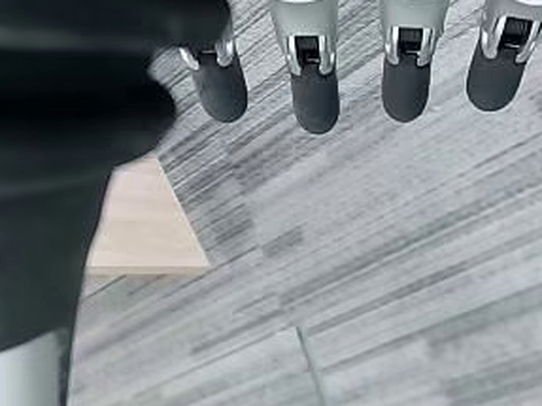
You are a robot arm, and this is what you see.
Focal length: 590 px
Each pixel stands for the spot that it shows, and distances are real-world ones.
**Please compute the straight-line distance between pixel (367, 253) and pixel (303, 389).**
0.196 metres

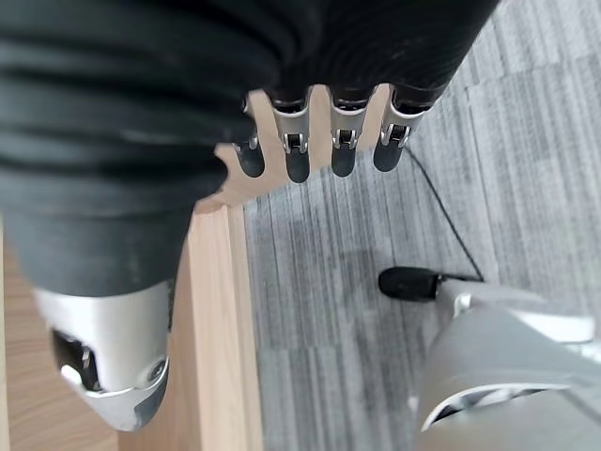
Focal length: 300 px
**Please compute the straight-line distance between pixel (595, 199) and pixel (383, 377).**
0.481 metres

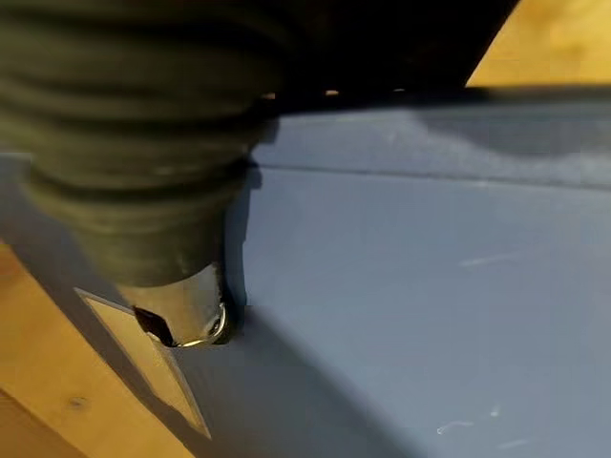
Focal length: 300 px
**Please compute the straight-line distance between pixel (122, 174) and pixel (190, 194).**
0.015 metres

